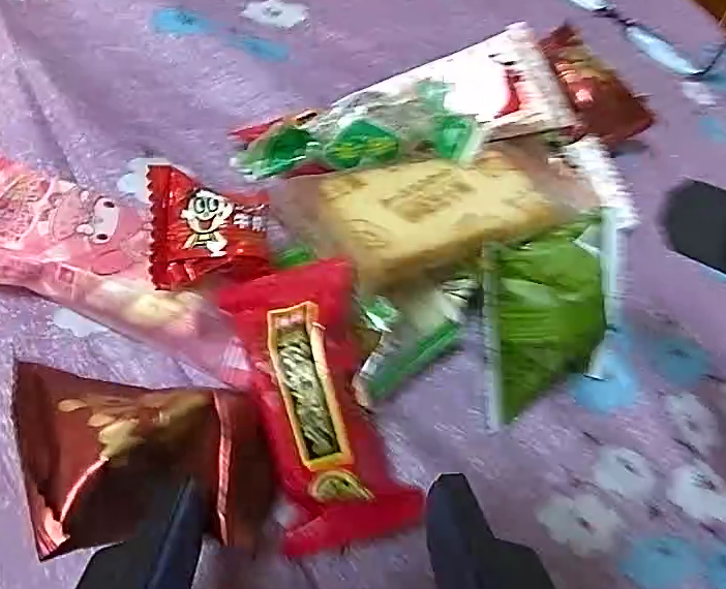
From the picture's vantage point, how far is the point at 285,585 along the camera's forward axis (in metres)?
0.133

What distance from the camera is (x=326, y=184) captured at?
0.559ft

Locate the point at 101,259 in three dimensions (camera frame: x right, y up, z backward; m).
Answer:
(-0.066, 0.009, -0.152)

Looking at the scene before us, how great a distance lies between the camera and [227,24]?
25.3cm

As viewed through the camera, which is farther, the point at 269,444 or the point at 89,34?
the point at 89,34

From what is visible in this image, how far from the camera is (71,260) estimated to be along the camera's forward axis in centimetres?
14.9

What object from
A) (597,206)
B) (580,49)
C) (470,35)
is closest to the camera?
(597,206)

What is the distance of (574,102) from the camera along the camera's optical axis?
0.830 feet

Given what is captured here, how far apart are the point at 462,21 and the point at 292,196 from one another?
0.193 meters

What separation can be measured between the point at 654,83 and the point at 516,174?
0.664ft

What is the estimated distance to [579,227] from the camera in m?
0.180

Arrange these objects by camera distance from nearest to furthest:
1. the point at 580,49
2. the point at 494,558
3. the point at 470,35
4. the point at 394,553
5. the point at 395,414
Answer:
the point at 494,558 < the point at 394,553 < the point at 395,414 < the point at 580,49 < the point at 470,35

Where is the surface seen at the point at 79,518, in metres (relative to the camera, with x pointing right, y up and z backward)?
(-0.056, -0.045, -0.113)

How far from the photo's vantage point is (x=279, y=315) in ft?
0.485

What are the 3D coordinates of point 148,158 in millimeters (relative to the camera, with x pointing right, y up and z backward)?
(-69, 45, -196)

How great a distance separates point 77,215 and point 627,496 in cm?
17.1

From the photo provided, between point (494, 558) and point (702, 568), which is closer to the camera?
point (494, 558)

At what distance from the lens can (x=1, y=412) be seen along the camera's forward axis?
13.8 centimetres

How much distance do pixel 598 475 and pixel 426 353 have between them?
0.062 meters

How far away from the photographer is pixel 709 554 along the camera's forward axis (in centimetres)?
15.8

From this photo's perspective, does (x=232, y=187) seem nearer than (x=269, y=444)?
No

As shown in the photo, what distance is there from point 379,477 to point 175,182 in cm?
8.8

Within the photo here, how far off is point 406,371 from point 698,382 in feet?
0.371
